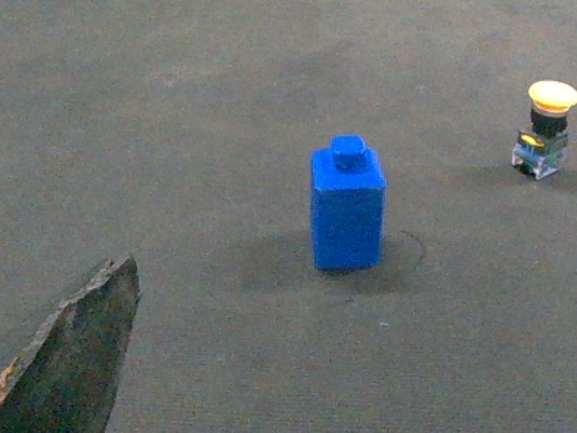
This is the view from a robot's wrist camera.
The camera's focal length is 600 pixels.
The span of the blue bin located at (350, 183) from edge to edge is 4.8 centimetres.
Lengthwise, the blue bin located at (350, 183) comes in at around 9.5 centimetres.
The depth at the blue bin located at (350, 183) is 39.0 centimetres.
